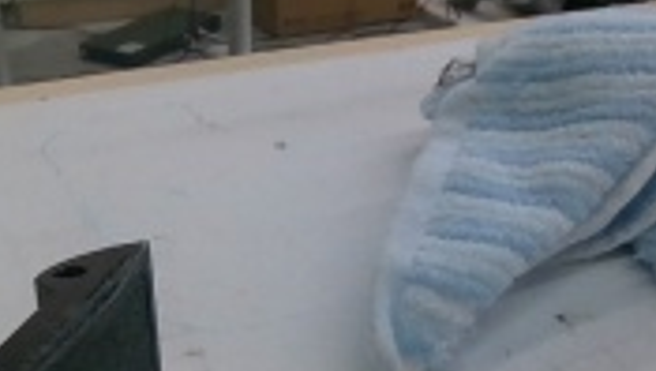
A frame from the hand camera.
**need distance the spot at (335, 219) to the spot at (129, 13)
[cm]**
234.4 cm.

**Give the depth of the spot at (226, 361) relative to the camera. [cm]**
23.2 cm.

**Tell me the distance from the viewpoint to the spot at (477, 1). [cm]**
276.0 cm.

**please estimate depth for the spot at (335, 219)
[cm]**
30.6 cm.

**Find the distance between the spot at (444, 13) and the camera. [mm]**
2715 mm.

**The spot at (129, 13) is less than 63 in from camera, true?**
No.

